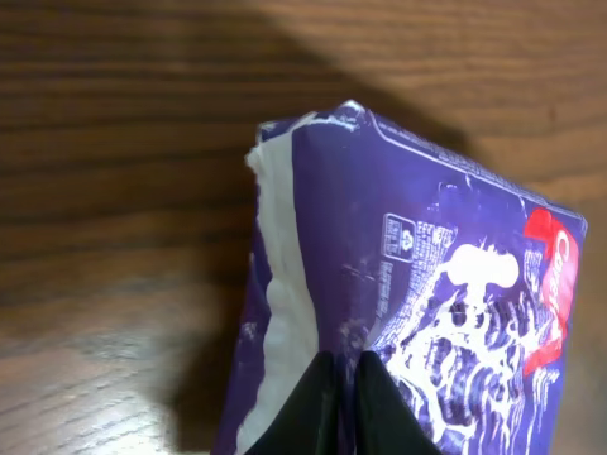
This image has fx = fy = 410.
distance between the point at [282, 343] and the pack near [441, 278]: 45 millimeters
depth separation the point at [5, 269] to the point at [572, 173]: 102 millimeters
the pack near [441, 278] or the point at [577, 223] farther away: the point at [577, 223]
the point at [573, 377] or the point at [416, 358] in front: the point at [416, 358]
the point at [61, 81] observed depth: 123 millimeters
